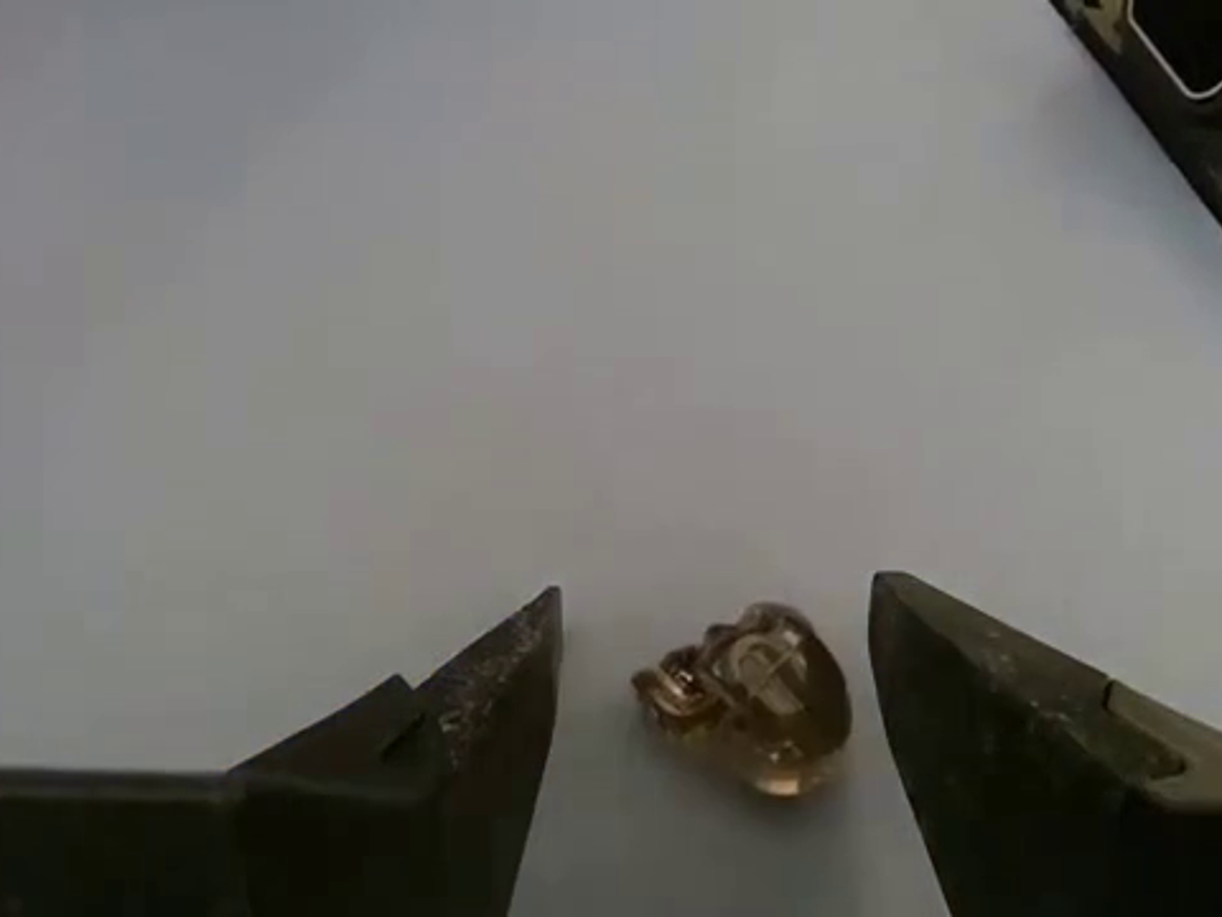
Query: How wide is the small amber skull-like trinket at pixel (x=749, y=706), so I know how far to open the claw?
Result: roughly 2 cm
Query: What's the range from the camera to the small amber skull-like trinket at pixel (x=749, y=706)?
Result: That's 10 cm.
